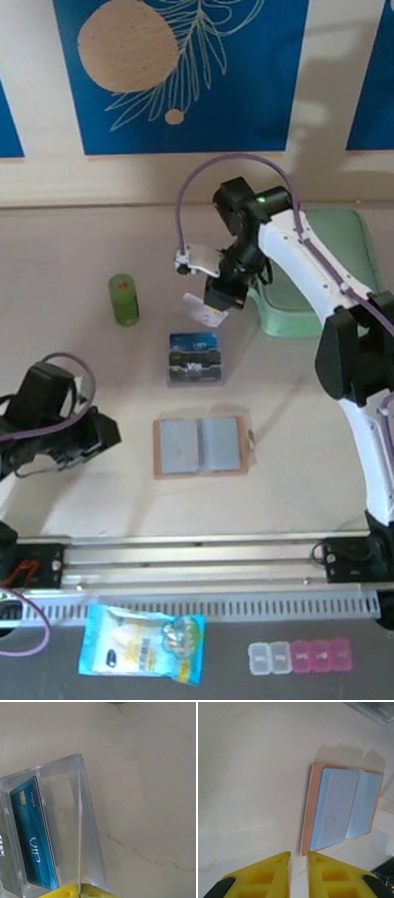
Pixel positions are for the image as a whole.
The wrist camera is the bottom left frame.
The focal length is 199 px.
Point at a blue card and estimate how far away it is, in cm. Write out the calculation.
Pixel: (35, 848)
Opposite edges: (22, 783), (43, 887)
Size in pixels = sqrt((43 - 22)^2 + (887 - 783)^2) = 106 px
Actual size ≈ 8.4 cm
Depth = focal length * actual size / size in pixels = 199 * 8.4 / 106 = 15.8 cm
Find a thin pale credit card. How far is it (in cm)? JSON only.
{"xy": [80, 848], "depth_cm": 19.4}
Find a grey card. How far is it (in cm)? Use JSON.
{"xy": [0, 843], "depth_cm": 17.7}
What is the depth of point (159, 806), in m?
0.18
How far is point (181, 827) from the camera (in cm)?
18.3
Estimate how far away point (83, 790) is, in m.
0.19
